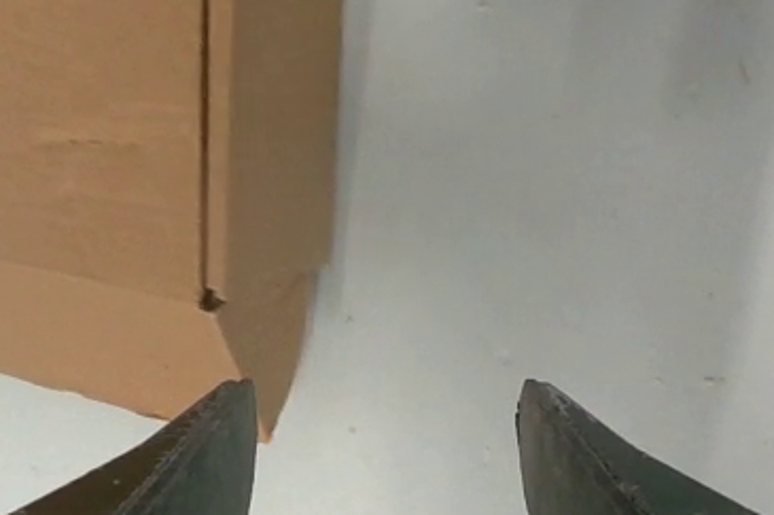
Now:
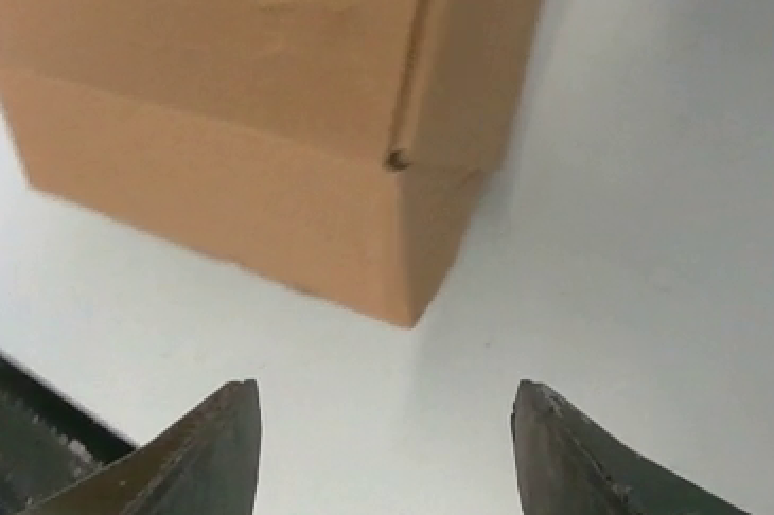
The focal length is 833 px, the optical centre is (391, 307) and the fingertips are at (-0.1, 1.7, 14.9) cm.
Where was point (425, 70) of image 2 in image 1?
[221, 208]
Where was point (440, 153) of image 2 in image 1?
[257, 274]
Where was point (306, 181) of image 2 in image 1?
[126, 321]
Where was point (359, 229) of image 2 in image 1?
[190, 365]
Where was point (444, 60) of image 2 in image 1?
[241, 189]
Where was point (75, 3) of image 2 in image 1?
out of view
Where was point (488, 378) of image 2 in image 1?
[358, 462]
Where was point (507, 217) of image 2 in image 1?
[346, 308]
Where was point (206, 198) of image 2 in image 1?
[28, 341]
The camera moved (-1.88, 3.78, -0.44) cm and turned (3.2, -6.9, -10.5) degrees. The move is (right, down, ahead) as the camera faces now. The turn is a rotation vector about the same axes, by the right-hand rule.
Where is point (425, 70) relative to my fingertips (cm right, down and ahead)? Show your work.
Same point in image 1: (221, 208)
Lens distortion: small
Corrected for the turn = (221, 208) rotated by (-3.2, 6.9, 10.5) degrees = (340, 236)
Shift in y = 236 - 70 = 166 px
Pixels from centre = 236 - 307 = -71 px
Depth = (focal length * move down - pixels from centre * move ahead) / shift = (833 * 3.78 - (-71) * (-0.44)) / 166 = (3148.74 - 31.24) / 166 = 3117.5 / 166 = 18.8 cm
Right of the camera = (x - centre x) * depth / focal length = (425 - 391) * 18.8 / 833 = 0.8 cm
Down from the camera = (y - centre y) * depth / focal length = (70 - 307) * 18.8 / 833 = -5.3 cm
Offset = (right, down, depth) - fingertips = (0.8, -5.3, 18.8) - (-0.1, 1.7, 14.9) = (0.9, -7.0, 3.9) cm
If I closed now, would that point be between the fingertips? no
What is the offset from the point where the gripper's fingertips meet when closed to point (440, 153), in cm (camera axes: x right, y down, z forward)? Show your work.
Same point in image 1: (257, 274)
Lens distortion: small
Corrected for the turn = (257, 274) rotated by (-3.2, 6.9, 10.5) degrees = (362, 306)
Shift in y = 306 - 153 = 153 px
Pixels from centre = 306 - 307 = -1 px
Depth = (focal length * move down - pixels from centre * move ahead) / shift = (833 * 3.78 - (-1) * (-0.44)) / 153 = (3148.74 - 0.44) / 153 = 3148.3 / 153 = 20.6 cm
Right of the camera = (x - centre x) * depth / focal length = (440 - 391) * 20.6 / 833 = 1.2 cm
Down from the camera = (y - centre y) * depth / focal length = (153 - 307) * 20.6 / 833 = -3.8 cm
Offset = (right, down, depth) - fingertips = (1.2, -3.8, 20.6) - (-0.1, 1.7, 14.9) = (1.3, -5.5, 5.7) cm
If I closed now, would that point be between the fingertips? no
